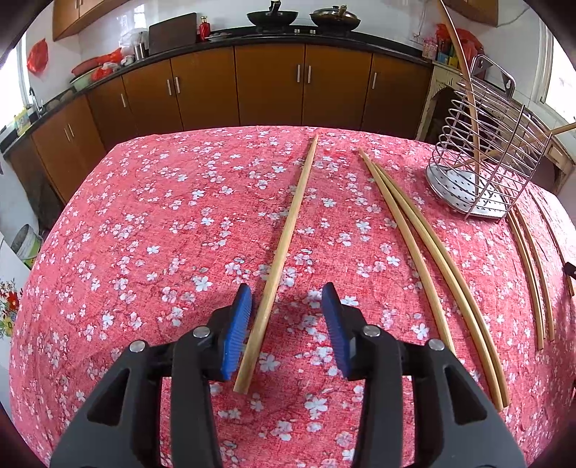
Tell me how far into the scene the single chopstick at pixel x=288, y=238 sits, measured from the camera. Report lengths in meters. About 0.151 meters from the camera.
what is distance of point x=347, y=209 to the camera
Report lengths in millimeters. The camera is 174 millimeters from point x=347, y=209.
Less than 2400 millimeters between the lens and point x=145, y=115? yes
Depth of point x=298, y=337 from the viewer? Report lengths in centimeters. That's 11.2 centimeters.
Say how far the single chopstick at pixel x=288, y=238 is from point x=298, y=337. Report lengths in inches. ~2.6 inches
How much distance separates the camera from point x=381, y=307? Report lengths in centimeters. 12.2 centimeters.
